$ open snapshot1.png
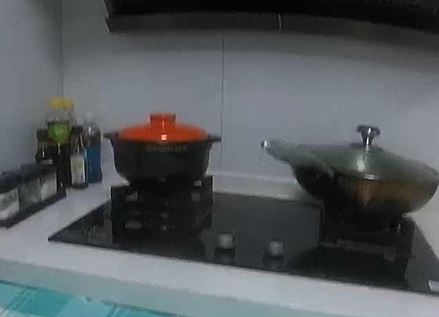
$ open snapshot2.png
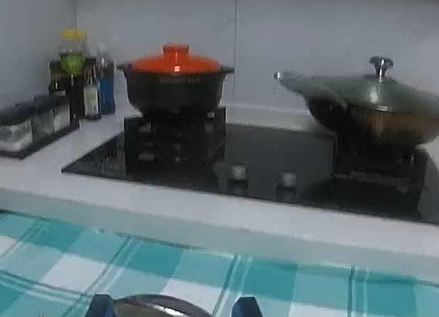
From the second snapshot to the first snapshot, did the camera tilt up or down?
up
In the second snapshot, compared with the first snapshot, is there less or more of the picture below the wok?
more
